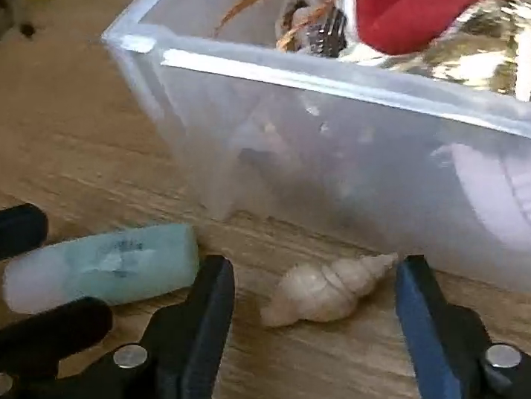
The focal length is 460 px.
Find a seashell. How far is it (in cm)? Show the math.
Location: (329, 291)
Edges: (267, 300), (382, 283)
Apparent span = sqrt((382 - 267)^2 + (300 - 283)^2) = 116 px
Physical span: about 3.3 cm
Distance = focal length * physical span / apparent span = 460 * 3.3 / 116 = 13.1 cm
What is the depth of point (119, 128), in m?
0.183
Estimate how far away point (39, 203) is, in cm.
16.5
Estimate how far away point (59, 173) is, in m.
0.173
